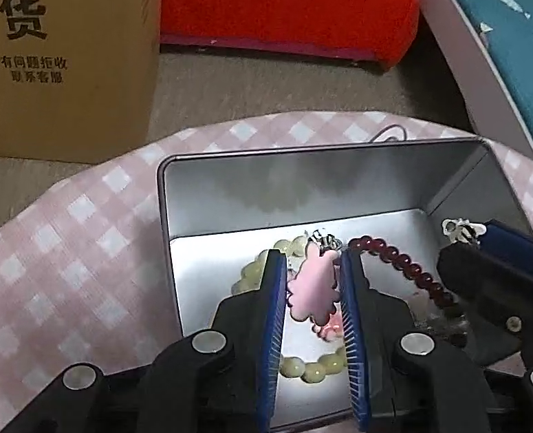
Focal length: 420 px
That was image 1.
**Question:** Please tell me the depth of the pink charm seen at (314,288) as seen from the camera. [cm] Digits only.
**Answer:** 12.8

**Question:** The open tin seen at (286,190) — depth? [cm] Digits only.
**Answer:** 17.7

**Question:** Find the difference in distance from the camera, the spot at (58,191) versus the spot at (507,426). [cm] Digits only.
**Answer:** 13.6

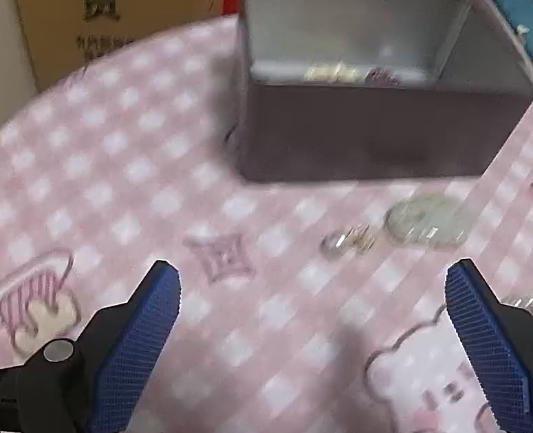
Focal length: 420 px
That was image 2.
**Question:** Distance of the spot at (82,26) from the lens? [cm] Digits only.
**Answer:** 80.1

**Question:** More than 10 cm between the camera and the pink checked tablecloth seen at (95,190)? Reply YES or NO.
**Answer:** YES

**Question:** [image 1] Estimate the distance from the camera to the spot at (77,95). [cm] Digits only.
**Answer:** 80.9

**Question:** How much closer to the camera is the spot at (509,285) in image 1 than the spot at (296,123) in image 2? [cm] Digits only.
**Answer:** 5.9

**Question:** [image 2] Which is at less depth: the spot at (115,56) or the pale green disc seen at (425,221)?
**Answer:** pale green disc seen at (425,221)

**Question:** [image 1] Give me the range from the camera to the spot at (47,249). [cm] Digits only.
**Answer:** 18.5

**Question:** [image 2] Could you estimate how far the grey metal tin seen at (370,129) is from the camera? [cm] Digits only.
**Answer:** 17.9

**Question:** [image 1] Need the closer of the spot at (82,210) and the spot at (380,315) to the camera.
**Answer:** spot at (380,315)

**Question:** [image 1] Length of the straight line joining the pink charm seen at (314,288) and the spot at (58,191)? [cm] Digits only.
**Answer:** 14.5

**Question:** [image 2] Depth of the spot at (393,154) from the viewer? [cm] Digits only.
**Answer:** 19.8

